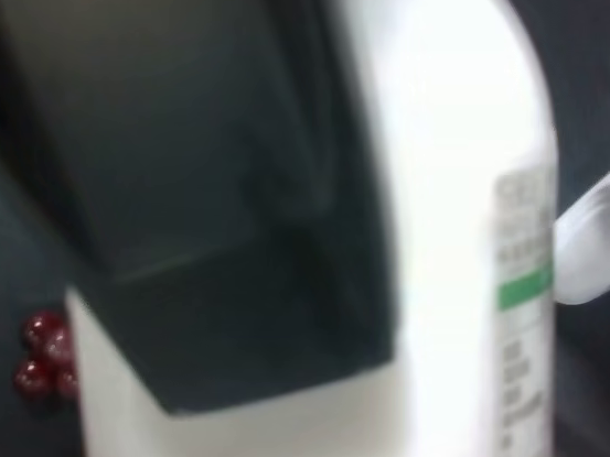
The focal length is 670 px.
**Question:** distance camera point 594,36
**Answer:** 368 mm

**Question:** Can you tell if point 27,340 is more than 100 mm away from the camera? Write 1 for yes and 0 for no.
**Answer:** 1

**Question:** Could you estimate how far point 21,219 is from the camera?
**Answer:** 319 mm

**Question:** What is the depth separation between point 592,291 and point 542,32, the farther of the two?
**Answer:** 82 mm

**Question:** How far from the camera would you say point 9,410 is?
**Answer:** 290 mm

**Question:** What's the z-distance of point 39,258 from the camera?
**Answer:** 313 mm

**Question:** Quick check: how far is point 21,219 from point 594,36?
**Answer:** 310 mm

